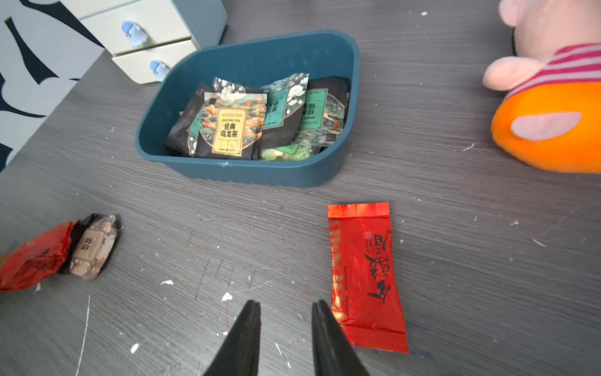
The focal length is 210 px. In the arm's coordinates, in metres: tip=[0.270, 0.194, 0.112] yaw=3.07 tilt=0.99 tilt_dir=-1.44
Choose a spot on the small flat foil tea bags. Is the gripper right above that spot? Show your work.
Small flat foil tea bags: at (231, 130)
Spot straight below the gripper: (325, 310)
Error right in the picture: about -0.086 m
Error up in the picture: about 0.163 m
Picture right, in the arm's axes = (cos(yaw), sin(yaw)) = (cos(3.07), sin(3.07)) = (-0.997, 0.072)
Picture up, in the arm's axes = (-sin(yaw), cos(yaw)) = (-0.072, -0.997)
Move = error right * picture right + error up * picture up = -0.086 * (-0.997, 0.072) + 0.163 * (-0.072, -0.997) = (0.074, -0.169) m
New position = tip + move = (0.270, 0.194) + (0.074, -0.169) = (0.344, 0.025) m
Length of the move = sqrt(0.074^2 + (-0.169)^2) = 0.184 m
Lined up (within 0.02 m)? 0.184 >= 0.02, so no
